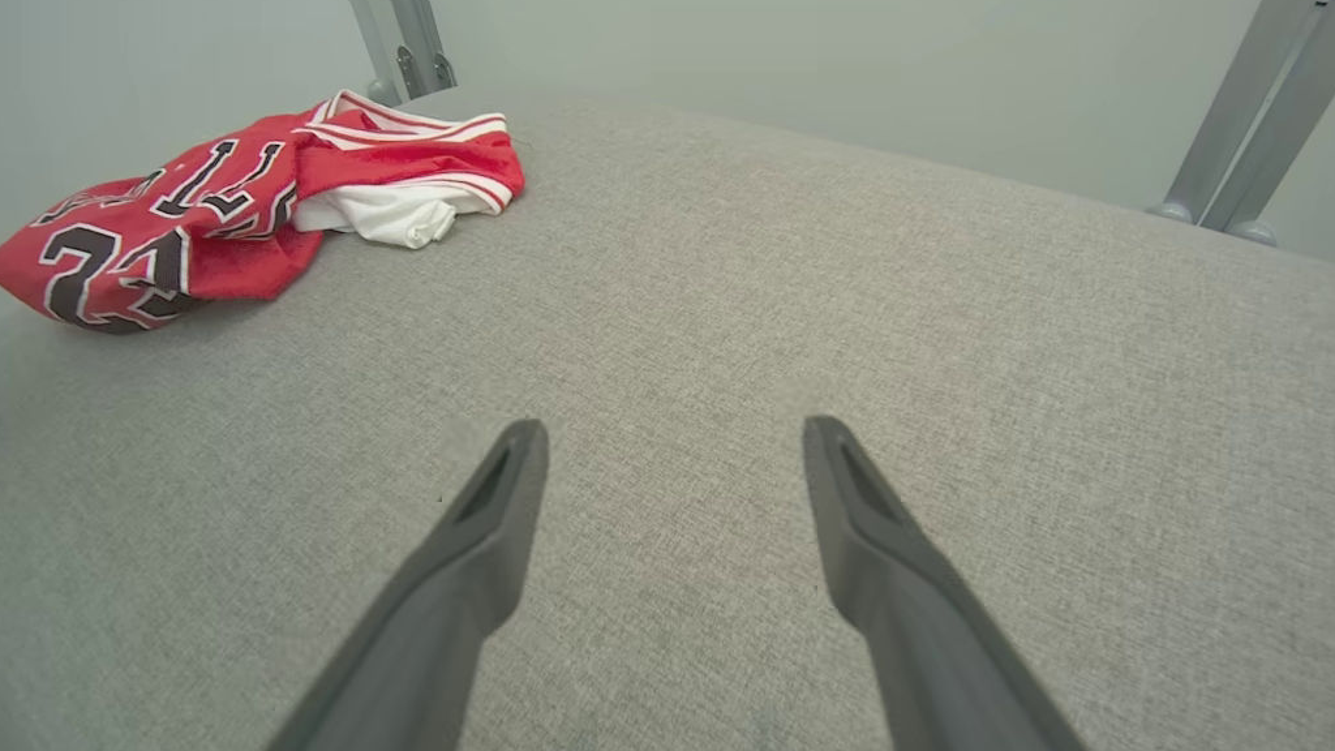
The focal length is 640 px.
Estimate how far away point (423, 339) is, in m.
0.294
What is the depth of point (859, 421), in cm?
23.7
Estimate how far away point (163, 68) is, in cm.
67.0
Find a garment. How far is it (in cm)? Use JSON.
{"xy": [184, 235], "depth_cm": 29.0}
